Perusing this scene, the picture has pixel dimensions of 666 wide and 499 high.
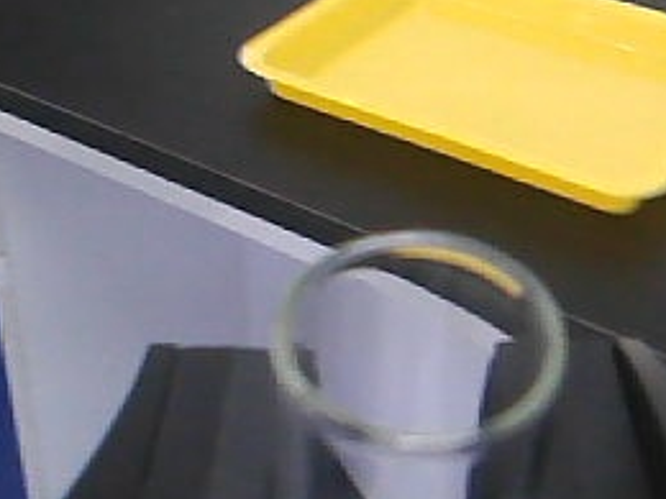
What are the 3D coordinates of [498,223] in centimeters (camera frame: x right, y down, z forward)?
(10.5, -1.6, 80.8)

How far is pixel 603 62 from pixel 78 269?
0.539 meters

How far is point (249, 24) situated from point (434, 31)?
153 millimetres

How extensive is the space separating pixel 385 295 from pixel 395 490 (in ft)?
0.065

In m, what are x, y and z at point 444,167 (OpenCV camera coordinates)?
(0.076, -0.056, 0.860)

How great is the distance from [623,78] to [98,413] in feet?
2.144

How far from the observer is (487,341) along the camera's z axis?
0.116 meters

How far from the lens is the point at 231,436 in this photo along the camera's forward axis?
10.9 cm

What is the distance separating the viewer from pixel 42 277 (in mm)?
1200

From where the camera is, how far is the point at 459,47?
1.009 metres

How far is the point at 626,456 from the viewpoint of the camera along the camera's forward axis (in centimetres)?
10.6

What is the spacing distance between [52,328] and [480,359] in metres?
1.162

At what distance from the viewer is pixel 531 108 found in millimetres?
927

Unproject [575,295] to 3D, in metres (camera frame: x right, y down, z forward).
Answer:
(0.143, 0.027, 0.750)

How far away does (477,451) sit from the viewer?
9.7 centimetres

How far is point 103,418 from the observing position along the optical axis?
1.330 metres

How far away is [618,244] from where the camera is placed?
791 mm
